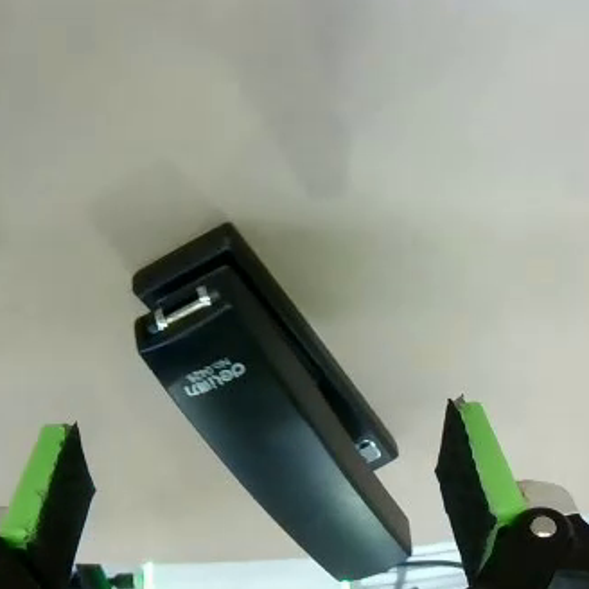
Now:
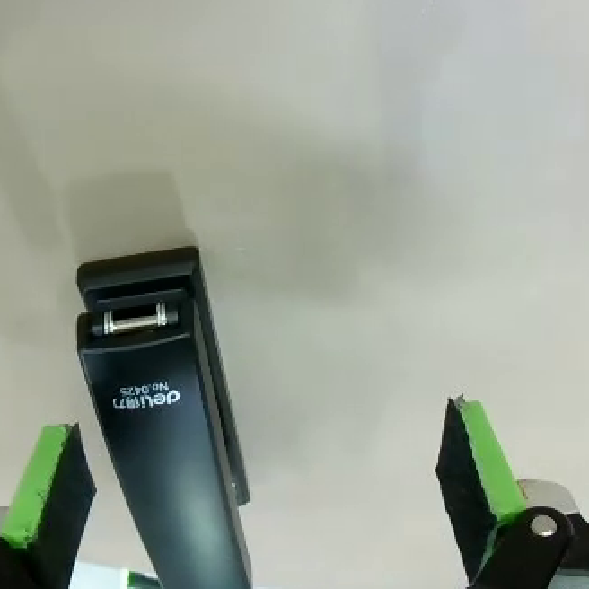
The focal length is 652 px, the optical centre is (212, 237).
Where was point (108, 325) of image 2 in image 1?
[161, 321]
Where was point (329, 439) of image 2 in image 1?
[456, 370]
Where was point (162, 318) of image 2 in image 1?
[206, 299]
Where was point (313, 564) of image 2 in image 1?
hidden
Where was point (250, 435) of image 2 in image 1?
[374, 389]
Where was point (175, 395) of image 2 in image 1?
[239, 368]
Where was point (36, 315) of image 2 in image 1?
[119, 334]
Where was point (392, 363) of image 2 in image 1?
[484, 273]
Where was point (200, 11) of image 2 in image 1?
[130, 6]
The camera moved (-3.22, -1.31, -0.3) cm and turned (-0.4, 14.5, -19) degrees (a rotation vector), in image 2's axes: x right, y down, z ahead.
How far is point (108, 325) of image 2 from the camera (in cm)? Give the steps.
Match in image 1: (161, 321)
Lens distortion: small
Corrected for the turn = (161, 321) rotated by (0.4, -14.5, 19) degrees = (-35, 271)
Disparity in x = -35 - 108 = -143 px
Pixels from centre = -35 - 212 = -247 px
Depth = (focal length · move right - pixels from centre · move ahead) / disparity = (652 · (-3.22) - (-247) · (-0.3)) / (-143) = (-2099.44 - 74.1) / (-143) = -2173.54 / (-143) = 15.2 cm
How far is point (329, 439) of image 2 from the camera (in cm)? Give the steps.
Match in image 1: (456, 370)
Lens distortion: too large to triangulate
Depth ≈ 22.7 cm
